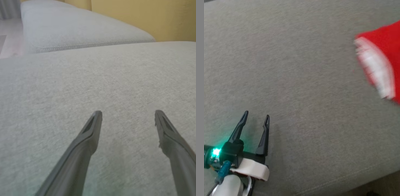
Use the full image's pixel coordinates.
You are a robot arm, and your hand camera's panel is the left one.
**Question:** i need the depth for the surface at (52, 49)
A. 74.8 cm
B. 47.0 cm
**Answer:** B

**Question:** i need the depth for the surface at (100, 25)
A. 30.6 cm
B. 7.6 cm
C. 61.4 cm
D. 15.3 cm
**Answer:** C

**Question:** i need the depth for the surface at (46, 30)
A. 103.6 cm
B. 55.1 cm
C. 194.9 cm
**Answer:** B

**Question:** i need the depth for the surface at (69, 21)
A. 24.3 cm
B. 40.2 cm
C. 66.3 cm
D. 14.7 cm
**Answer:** C

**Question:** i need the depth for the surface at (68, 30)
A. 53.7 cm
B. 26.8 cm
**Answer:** A

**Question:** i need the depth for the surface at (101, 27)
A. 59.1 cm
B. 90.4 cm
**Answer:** A

